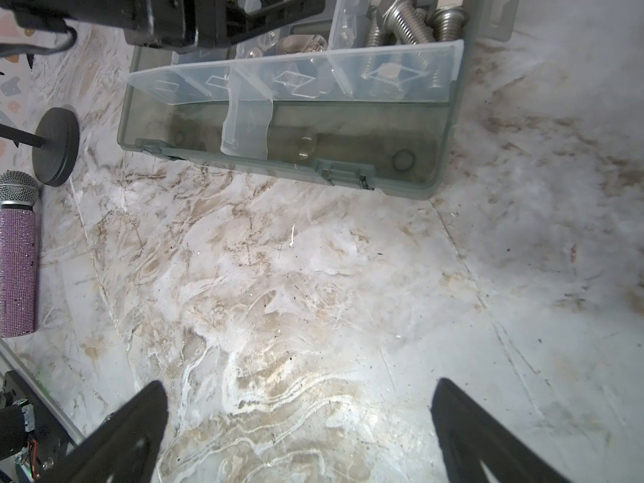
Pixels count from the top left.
- camera range to the silver screw at (374, 39): 19 centimeters.
- the silver screw at (374, 39) left-right relation to gripper: Right.
